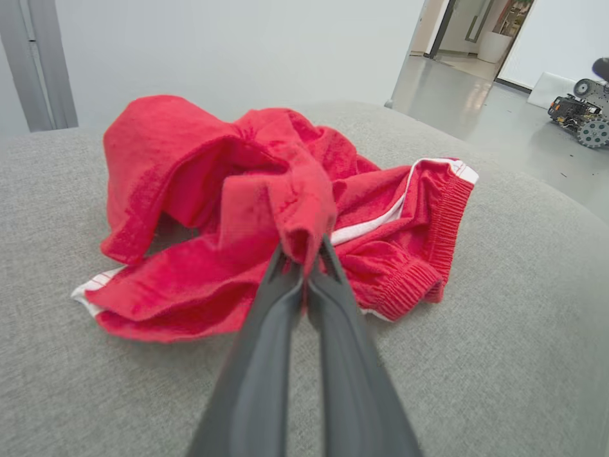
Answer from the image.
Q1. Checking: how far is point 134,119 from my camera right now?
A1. Maybe 14.9 cm.

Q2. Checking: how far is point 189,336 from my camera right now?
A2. Maybe 14.0 cm.

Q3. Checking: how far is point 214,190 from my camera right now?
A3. Maybe 16.1 cm.

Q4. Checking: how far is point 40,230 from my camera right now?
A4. Maybe 18.0 cm.

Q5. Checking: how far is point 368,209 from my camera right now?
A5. Maybe 21.0 cm.

